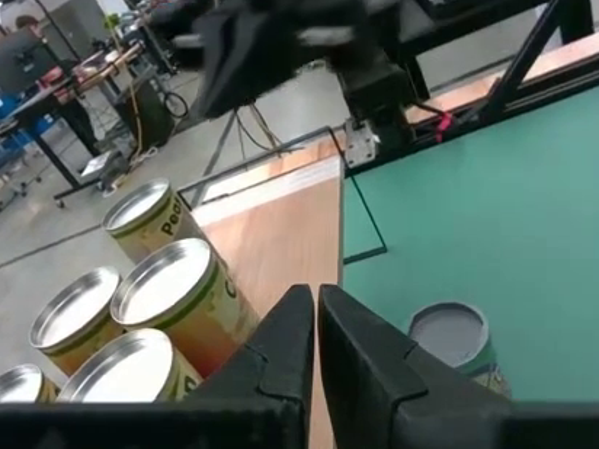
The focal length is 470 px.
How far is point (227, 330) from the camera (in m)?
0.267
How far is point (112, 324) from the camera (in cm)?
27.7
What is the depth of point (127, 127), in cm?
454.7
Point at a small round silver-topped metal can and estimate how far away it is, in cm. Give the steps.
Position in the image: (74, 327)
Edges: (42, 352), (113, 294)
Size in pixels = √((113 - 42)² + (352 - 294)²) = 92 px
Actual size ≈ 5.4 cm
Depth = focal length × actual size / size in pixels = 470 × 5.4 / 92 = 27.6 cm
